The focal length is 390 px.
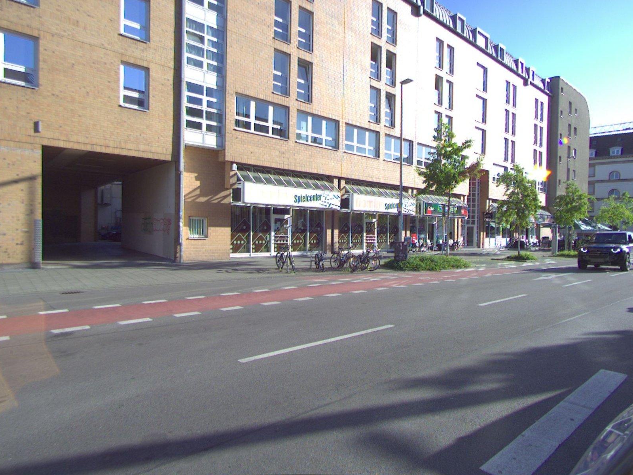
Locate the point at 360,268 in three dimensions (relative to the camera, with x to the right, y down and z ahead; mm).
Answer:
(1898, 1291, 17049)

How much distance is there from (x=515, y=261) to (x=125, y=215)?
23.5 m

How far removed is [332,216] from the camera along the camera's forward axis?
2455 centimetres

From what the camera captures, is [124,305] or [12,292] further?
[12,292]

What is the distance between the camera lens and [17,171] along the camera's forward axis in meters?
13.2

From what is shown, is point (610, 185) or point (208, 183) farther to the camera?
point (610, 185)

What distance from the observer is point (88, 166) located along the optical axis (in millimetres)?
19540

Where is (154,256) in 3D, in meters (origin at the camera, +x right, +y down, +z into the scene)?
(-7.55, 0.86, 18.11)

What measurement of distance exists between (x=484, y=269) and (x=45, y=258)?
1930 cm

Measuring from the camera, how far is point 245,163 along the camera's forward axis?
20.2 m

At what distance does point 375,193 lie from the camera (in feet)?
83.7

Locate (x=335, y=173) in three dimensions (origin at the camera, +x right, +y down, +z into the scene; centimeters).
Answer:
(114, -371, 2365)

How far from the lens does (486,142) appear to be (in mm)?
36729

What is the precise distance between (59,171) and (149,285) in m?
14.9

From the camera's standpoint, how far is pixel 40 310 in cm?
757

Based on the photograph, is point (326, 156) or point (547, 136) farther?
point (547, 136)

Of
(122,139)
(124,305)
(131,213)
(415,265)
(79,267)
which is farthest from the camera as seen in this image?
(131,213)

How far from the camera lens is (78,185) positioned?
28.6 metres

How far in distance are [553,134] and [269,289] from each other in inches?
1942

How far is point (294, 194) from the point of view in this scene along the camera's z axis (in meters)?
20.9

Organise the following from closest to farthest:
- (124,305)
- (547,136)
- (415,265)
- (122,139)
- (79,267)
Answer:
(124,305) < (79,267) < (122,139) < (415,265) < (547,136)

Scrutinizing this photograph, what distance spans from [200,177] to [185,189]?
96cm

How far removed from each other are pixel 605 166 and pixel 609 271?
69.9m
